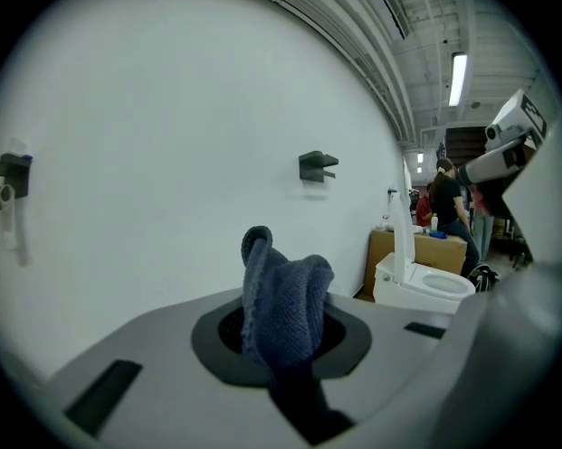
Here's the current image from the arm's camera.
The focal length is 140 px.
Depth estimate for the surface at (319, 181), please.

approx. 62 cm

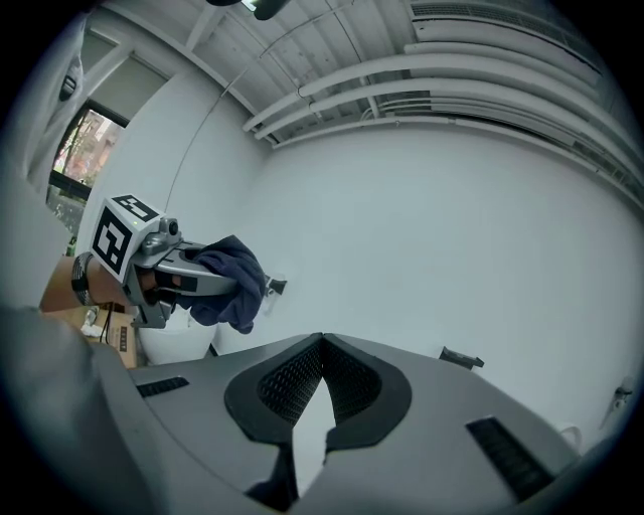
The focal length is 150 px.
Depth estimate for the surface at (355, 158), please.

approx. 102 cm

